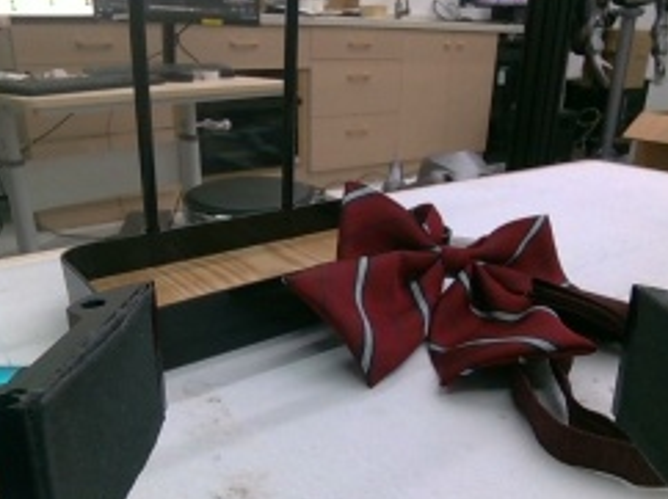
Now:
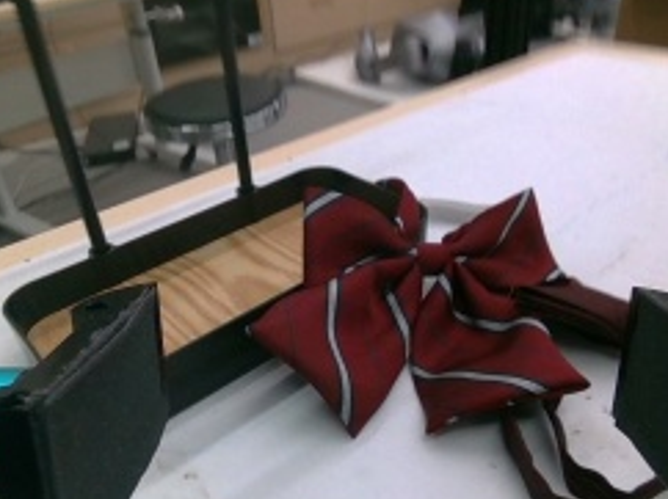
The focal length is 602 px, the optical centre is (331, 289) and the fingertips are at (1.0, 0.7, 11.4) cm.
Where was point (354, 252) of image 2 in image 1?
[384, 242]
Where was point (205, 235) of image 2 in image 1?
[246, 238]
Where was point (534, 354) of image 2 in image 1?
[546, 327]
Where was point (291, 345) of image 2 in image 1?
[322, 298]
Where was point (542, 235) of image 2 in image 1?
[555, 256]
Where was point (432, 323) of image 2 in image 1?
[450, 312]
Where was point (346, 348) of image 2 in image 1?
[371, 313]
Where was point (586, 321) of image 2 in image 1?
[593, 312]
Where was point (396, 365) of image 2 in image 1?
[415, 339]
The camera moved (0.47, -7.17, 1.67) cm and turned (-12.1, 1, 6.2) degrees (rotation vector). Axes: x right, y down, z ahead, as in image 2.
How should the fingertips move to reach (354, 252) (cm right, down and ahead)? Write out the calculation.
In image 1: (384, 242)
Lens distortion: small
With the camera's turn undone = (384, 242) rotated by (12.1, -1, -6.2) degrees = (363, 105)
Parallax in y = 105 - 252 = -147 px
Pixels from centre = 105 - 289 = -184 px
Depth = (focal length * move down - pixels from centre * move ahead) / parallax = (602 * (-7.17) - (-184) * 1.67) / (-147) = (-4316.34 - (-307.28)) / (-147) = -4009.06 / (-147) = 27.3 cm
Right of the camera = (x - centre x) * depth / focal length = (354 - 331) * 27.3 / 602 = 1.0 cm
Down from the camera = (y - centre y) * depth / focal length = (252 - 289) * 27.3 / 602 = -1.7 cm
Offset = (right, down, depth) - fingertips = (1.0, -1.7, 27.3) - (1.0, 0.7, 11.4) = (0.0, -2.4, 15.9) cm
Between the fingers? no
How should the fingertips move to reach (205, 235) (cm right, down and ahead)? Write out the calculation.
In image 1: (246, 238)
Lens distortion: small
With the camera's turn undone = (246, 238) rotated by (12.1, -1, -6.2) degrees = (219, 116)
Parallax in y = 116 - 235 = -119 px
Pixels from centre = 116 - 289 = -173 px
Depth = (focal length * move down - pixels from centre * move ahead) / parallax = (602 * (-7.17) - (-173) * 1.67) / (-119) = (-4316.34 - (-288.91)) / (-119) = -4027.43 / (-119) = 33.8 cm
Right of the camera = (x - centre x) * depth / focal length = (205 - 331) * 33.8 / 602 = -7.1 cm
Down from the camera = (y - centre y) * depth / focal length = (235 - 289) * 33.8 / 602 = -3.0 cm
Offset = (right, down, depth) - fingertips = (-7.1, -3.0, 33.8) - (1.0, 0.7, 11.4) = (-8.1, -3.7, 22.4) cm
Between the fingers? no
